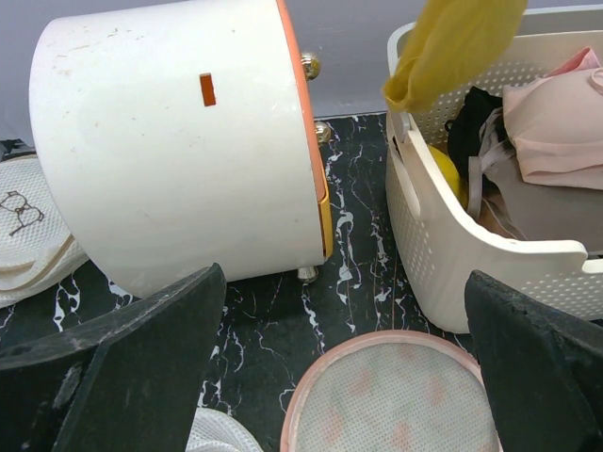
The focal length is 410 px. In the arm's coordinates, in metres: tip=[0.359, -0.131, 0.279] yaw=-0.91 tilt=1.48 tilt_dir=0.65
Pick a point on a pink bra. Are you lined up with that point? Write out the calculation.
Pink bra: pixel (594, 126)
Going straight down, the gripper lands at: (337, 418)
Offset right in the image ≈ 0.221 m
Offset up in the image ≈ 0.206 m
Image right, in the arm's axes = (cos(yaw), sin(yaw)) = (cos(-0.91), sin(-0.91)) = (0.614, -0.790)
Image up, in the arm's axes = (-sin(yaw), cos(yaw)) = (0.790, 0.614)
Move = offset right * image right + offset up * image up = 0.221 * (0.614, -0.790) + 0.206 * (0.790, 0.614) = (0.298, -0.048) m
New position = tip + move = (0.359, -0.131) + (0.298, -0.048) = (0.657, -0.179) m
Distance to move = sqrt(0.298^2 + (-0.048)^2) = 0.302 m
Lined up (within 0.02 m)? 0.302 >= 0.02, so no
